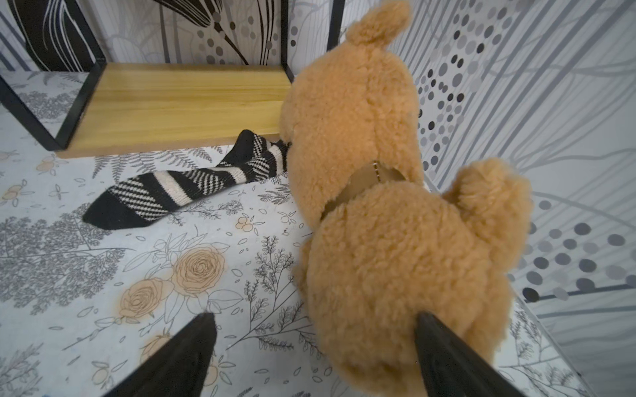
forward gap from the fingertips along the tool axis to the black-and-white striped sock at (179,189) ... 0.12 metres
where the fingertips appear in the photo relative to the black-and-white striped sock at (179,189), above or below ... below
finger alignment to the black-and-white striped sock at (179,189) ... left: 0.12 metres, up: 0.01 metres
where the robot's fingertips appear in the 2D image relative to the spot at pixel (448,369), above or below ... above
